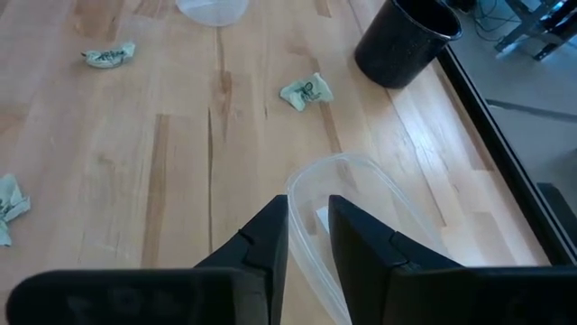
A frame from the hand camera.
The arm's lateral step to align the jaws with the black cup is 5.0 inches to the right.
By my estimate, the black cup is 12.2 inches from the camera.
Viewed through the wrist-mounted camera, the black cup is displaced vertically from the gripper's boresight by 3.2 inches up.
